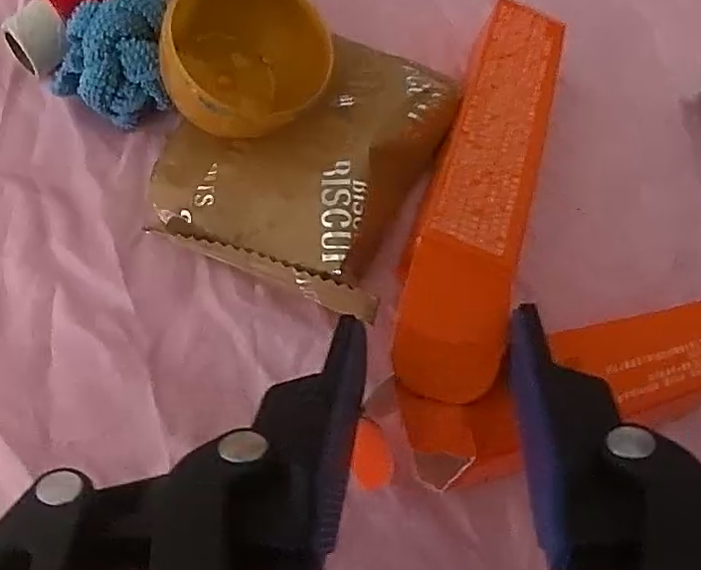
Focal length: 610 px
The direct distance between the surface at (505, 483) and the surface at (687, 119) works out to 15cm.
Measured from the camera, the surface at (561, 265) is 17cm away.
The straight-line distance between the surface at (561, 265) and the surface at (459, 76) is 7cm.
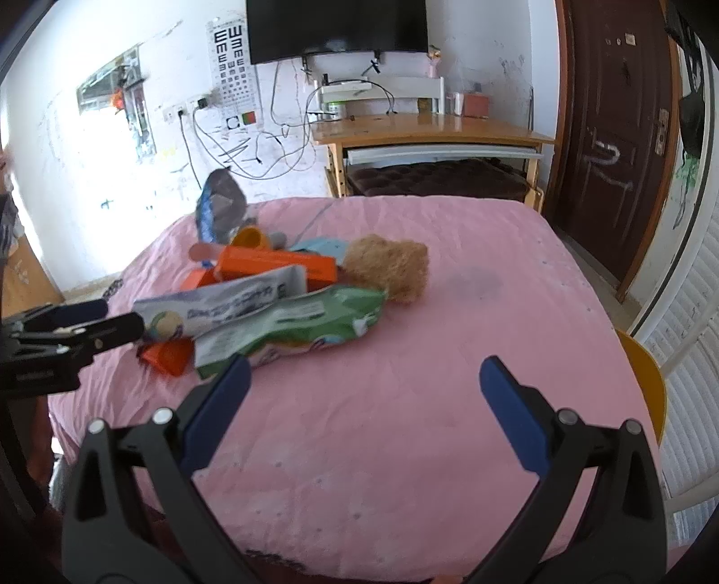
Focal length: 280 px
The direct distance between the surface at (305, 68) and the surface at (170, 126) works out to 87cm.
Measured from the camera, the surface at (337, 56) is 115cm away.
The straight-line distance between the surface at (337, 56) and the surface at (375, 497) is 172cm.
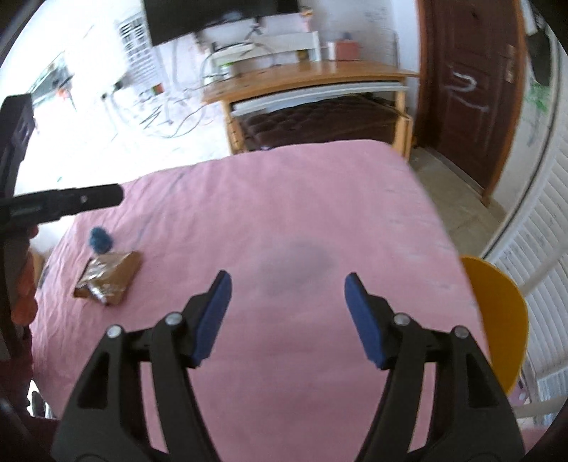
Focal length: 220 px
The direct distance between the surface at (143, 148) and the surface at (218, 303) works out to 172cm.
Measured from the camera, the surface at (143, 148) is 131cm away.
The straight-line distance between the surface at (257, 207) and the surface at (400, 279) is 15cm.
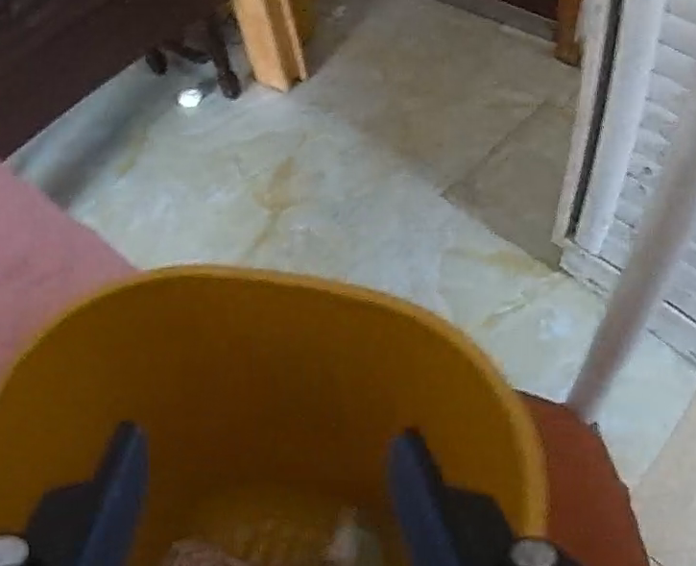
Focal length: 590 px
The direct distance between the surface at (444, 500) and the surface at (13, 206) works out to 29cm.
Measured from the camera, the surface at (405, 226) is 112cm away.
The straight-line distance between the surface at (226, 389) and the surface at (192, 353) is 3cm.
